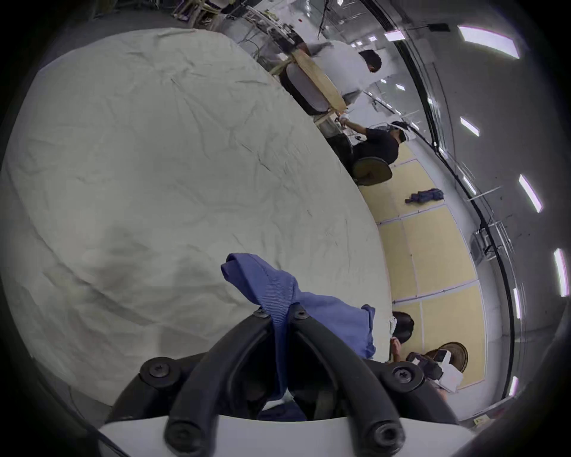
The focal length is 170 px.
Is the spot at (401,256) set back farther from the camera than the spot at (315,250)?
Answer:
yes
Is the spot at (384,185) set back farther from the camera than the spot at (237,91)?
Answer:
yes
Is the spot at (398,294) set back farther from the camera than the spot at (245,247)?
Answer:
yes
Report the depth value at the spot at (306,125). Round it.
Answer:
71 cm
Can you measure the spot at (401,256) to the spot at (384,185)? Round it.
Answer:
115 cm
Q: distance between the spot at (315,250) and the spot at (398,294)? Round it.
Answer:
155 cm
